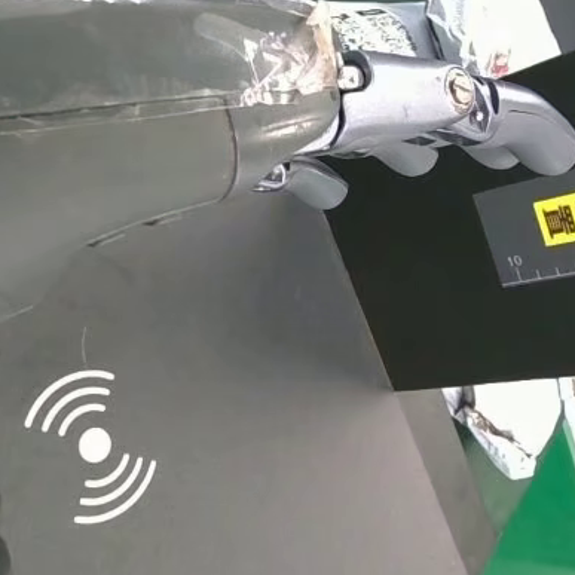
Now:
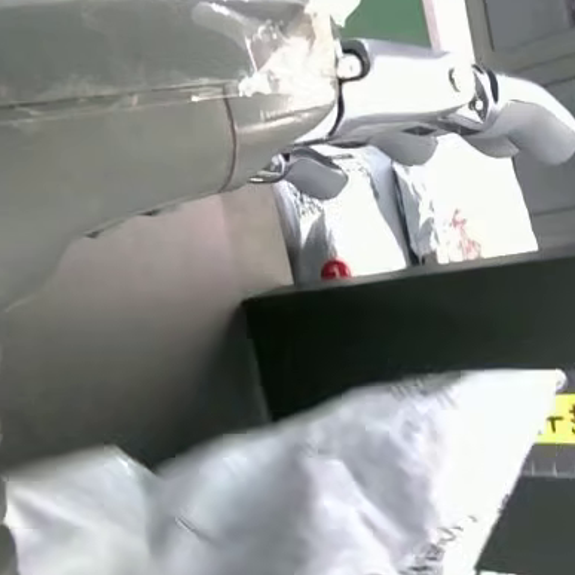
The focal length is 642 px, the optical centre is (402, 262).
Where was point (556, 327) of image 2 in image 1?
out of view
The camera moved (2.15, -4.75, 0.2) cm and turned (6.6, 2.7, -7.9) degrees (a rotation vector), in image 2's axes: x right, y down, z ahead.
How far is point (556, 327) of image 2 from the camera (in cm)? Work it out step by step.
Match in image 1: out of view, so can't triangulate
Depth ≈ 26.6 cm
